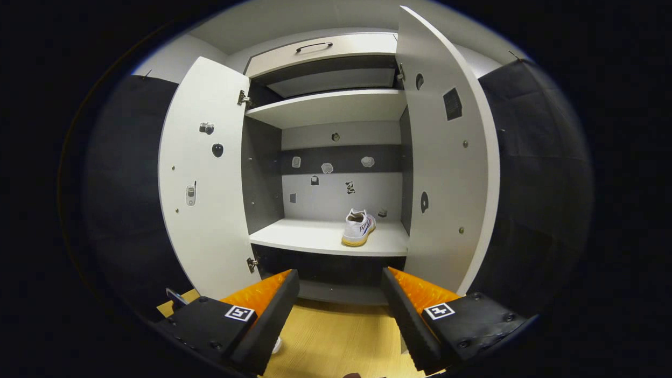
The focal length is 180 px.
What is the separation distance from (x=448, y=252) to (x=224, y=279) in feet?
1.640

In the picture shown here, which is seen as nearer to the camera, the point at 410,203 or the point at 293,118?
the point at 410,203

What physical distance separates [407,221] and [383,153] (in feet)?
1.015

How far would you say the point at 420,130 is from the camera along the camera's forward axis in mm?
278

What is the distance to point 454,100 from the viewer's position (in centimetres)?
13.2

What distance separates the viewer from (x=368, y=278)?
511 mm

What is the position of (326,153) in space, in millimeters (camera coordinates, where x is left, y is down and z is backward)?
(41, -164, -689)

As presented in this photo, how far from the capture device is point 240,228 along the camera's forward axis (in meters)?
0.438

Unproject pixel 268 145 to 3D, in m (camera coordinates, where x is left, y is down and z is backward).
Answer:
(0.262, -0.192, -0.614)

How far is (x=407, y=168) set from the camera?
503 mm

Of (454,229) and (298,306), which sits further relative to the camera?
(298,306)

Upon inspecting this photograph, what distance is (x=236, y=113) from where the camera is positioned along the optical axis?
15.71 inches

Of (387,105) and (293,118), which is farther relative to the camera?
(293,118)

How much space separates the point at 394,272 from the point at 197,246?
39.6 cm

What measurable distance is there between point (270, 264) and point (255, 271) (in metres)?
0.099

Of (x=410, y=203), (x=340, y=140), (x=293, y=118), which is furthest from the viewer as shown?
(x=340, y=140)

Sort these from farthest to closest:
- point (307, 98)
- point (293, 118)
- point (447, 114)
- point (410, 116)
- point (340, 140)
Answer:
1. point (340, 140)
2. point (293, 118)
3. point (307, 98)
4. point (410, 116)
5. point (447, 114)

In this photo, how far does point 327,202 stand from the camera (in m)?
0.708

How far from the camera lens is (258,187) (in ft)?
1.820

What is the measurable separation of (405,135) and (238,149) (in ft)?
1.700

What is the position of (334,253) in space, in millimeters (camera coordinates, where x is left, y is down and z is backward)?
(4, 189, -413)

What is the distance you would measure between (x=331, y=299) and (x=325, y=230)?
10.35 inches

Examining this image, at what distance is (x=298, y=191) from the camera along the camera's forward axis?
2.395 ft
